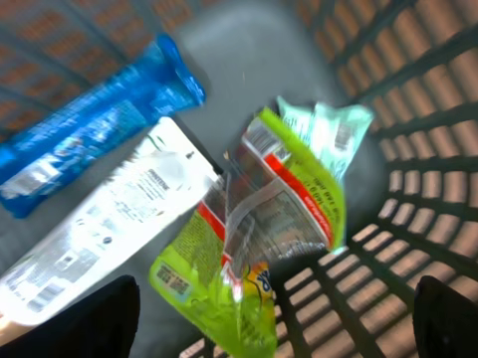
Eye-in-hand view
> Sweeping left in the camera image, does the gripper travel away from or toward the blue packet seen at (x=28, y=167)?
toward
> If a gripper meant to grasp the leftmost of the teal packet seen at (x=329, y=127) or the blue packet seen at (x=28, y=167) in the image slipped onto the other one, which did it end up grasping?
the teal packet
